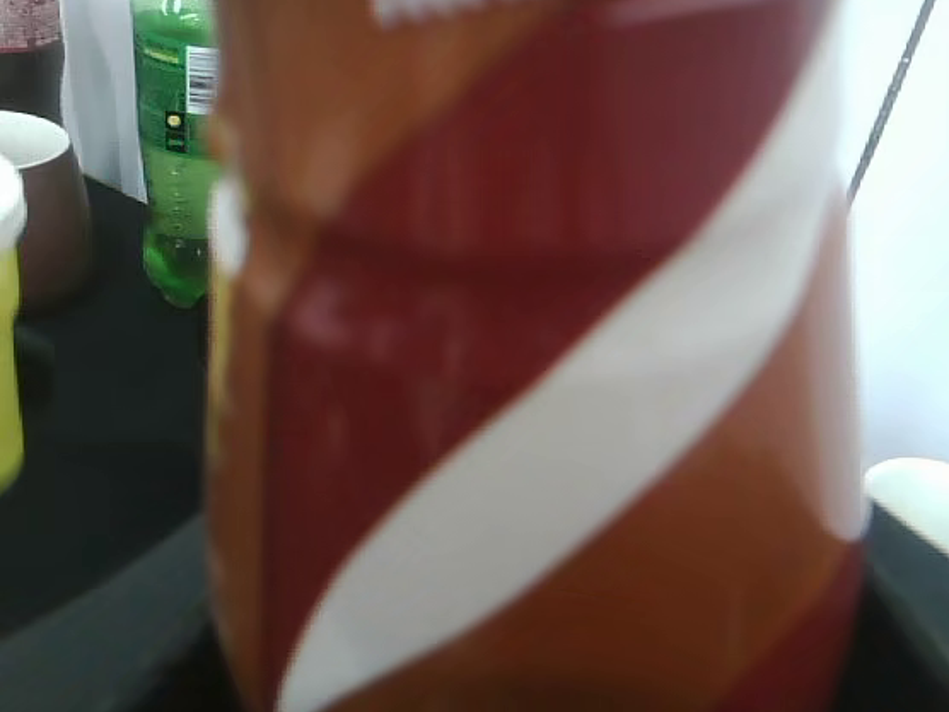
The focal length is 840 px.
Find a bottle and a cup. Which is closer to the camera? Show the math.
Bottle: at (176, 52), depth ≈ 36.4 cm
Cup: at (55, 248), depth ≈ 40.6 cm
Comparison: 36.4 < 40.6
Closer: bottle
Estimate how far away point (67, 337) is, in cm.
39.5
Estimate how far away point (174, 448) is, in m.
0.343
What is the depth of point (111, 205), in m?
0.509
